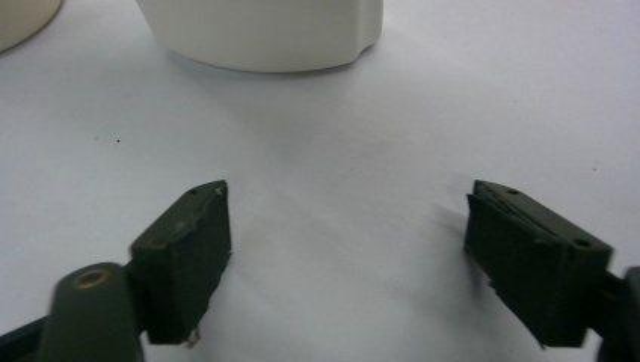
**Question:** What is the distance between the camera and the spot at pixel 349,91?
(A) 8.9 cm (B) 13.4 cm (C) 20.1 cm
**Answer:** B

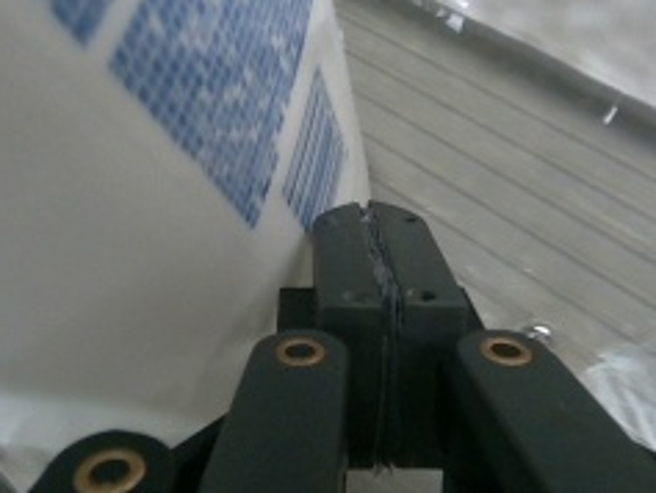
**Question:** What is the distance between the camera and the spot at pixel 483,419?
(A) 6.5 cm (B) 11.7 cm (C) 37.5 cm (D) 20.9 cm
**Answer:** A

